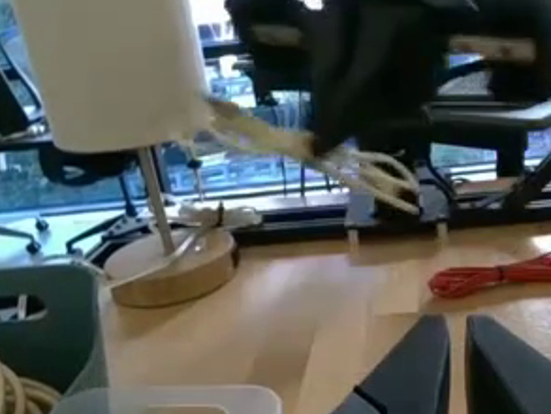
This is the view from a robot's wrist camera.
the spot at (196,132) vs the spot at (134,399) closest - the spot at (134,399)
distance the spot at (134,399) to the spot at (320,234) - 34.1 cm
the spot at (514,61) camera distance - 28.6 cm
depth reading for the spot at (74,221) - 339.8 cm
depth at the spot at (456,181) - 78.4 cm
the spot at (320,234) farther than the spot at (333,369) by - 25.7 cm
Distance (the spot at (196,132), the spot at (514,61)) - 39.4 cm
